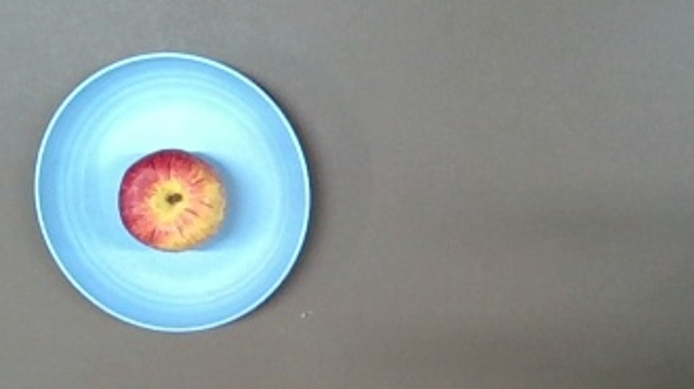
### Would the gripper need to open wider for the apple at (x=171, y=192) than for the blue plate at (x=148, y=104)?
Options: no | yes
no

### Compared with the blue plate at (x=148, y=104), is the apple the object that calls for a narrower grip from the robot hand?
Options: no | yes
yes

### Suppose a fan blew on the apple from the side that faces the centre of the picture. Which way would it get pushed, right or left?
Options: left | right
left

